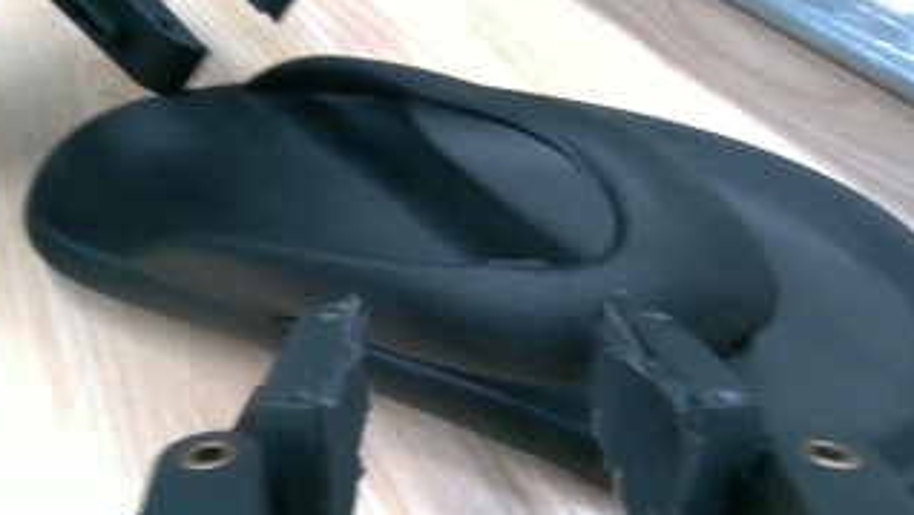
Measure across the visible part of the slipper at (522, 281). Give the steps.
Physical size ≈ 8.7 cm
Endpoints: (481, 429), (573, 105)
Apparent size = √((573 − 481)² + (429 − 105)²) = 337 px
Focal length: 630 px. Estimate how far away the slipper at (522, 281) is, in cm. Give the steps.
Distance = focal length × physical size ÷ apparent size = 630 × 8.7 ÷ 337 = 16.3 cm
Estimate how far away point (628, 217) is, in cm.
12.6
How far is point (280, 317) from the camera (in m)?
0.166
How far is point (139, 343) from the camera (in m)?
0.202
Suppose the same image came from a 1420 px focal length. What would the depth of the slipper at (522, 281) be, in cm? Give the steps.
Distance = focal length × physical size ÷ apparent size = 1420 × 8.7 ÷ 337 = 36.7 cm
